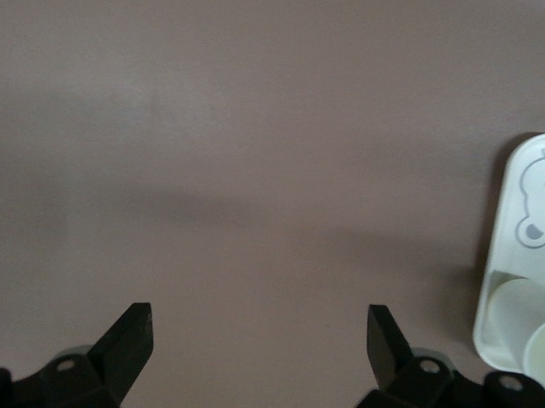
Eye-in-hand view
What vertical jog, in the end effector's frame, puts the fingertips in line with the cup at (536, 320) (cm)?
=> 4.5 cm down
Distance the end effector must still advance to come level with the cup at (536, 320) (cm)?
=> roughly 9.7 cm
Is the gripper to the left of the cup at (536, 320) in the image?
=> yes
